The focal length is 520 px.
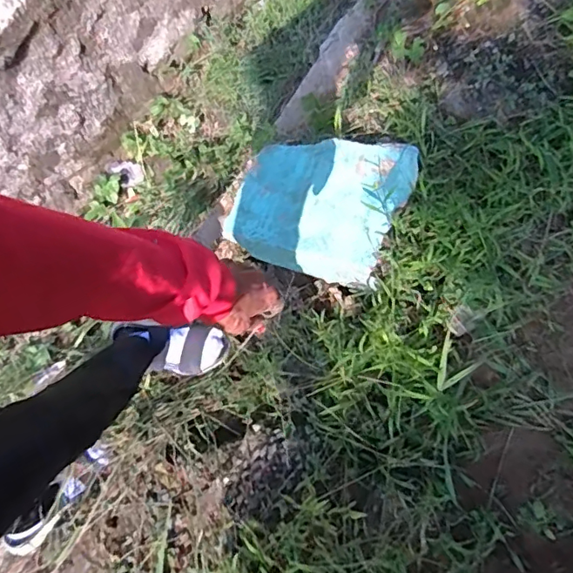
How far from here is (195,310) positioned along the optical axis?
38.5cm

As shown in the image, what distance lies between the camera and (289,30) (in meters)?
2.159

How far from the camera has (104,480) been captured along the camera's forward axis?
34.96 inches

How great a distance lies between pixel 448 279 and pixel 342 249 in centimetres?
16.6

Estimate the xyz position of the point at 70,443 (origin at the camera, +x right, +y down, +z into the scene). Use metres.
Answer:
(-0.259, 0.185, 0.646)

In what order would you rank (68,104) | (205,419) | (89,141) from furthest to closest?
(89,141) > (68,104) > (205,419)

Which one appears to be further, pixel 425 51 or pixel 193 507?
pixel 425 51

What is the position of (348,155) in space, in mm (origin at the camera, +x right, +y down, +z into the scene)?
(107, -226, 861)

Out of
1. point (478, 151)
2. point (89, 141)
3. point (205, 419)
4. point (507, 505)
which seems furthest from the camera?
point (89, 141)

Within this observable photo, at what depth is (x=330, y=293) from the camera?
2.846 ft

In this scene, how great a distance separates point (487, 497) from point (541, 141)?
486 mm

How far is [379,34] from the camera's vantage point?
1.007 m

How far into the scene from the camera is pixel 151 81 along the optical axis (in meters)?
2.141

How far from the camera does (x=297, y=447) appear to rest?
790mm

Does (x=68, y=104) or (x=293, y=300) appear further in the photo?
(x=68, y=104)

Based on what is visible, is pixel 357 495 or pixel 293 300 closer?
pixel 357 495

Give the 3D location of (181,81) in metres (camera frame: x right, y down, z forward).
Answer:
(-0.451, -0.885, 2.143)

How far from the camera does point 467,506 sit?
0.671 metres

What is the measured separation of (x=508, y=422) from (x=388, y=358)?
18.0 centimetres

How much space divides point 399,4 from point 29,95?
1346mm

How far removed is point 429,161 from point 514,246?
0.221 m

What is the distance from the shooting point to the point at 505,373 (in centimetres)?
70.8

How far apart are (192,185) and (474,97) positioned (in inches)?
52.84
